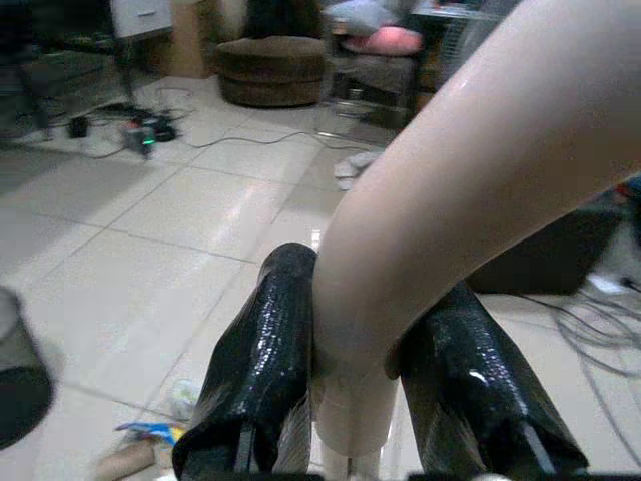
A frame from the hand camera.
Is the separation between the surface at x=482, y=316 and the camera under 2.9 centimetres? Return a boolean.
Answer:
false
What is the distance between the surface at x=404, y=161 and the surface at x=182, y=423, measured point to point? Roughly is fine. Say it as you would aloud.
Answer:
eighty-nine centimetres
Which is nearer in depth, the surface at x=588, y=361 or the surface at x=404, y=161?
Answer:
the surface at x=404, y=161
Where along the depth axis is the surface at x=325, y=368, counting from the camera? Roughly is fine. Say it as you would aloud.
Answer:
seven centimetres
The surface at x=588, y=361 and the surface at x=110, y=462: distance? Roughly is fine. Say it as you would aloud.
Answer:
one hundred seven centimetres
What's farther from the viewpoint: the surface at x=110, y=462 or the surface at x=575, y=343?
Answer:
the surface at x=575, y=343
How far does the surface at x=182, y=423 lie from the point of view of this shot? Roughly is fine. Say it as you would aloud.
Answer:
eighty-one centimetres
